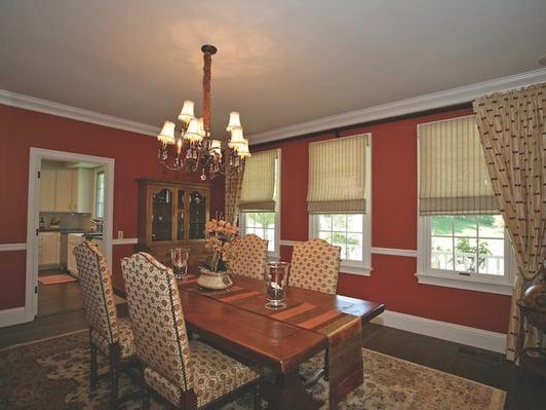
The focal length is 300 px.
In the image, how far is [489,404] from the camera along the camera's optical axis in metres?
2.10

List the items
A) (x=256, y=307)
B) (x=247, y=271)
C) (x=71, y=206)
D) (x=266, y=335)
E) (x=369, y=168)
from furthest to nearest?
(x=71, y=206) → (x=369, y=168) → (x=247, y=271) → (x=256, y=307) → (x=266, y=335)

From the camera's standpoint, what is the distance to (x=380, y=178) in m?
3.75

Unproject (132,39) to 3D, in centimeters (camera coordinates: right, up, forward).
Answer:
(-106, 126, 231)

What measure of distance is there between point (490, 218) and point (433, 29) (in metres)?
2.00

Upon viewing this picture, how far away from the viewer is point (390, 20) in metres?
2.05

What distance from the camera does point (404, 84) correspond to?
3.04 metres

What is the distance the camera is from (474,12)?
195 centimetres

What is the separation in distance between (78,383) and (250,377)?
151cm

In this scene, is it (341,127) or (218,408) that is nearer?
(218,408)

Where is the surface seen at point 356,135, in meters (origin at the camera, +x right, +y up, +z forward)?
(1.10, 0.91, 3.95)

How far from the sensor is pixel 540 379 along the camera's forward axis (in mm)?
2434

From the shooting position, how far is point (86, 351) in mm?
2817

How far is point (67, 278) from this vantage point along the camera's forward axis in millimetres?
5898

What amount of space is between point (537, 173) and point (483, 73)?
3.34 ft

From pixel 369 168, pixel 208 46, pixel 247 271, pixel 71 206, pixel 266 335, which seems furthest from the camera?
pixel 71 206

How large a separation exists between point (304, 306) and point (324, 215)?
2511 mm

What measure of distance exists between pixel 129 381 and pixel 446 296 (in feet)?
10.3

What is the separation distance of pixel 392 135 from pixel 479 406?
276 centimetres

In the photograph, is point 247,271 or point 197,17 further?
point 247,271

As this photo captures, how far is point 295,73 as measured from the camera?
9.33 ft

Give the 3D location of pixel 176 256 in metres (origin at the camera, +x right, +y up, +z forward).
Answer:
(-0.83, -0.44, 2.59)

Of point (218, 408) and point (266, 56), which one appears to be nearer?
point (218, 408)
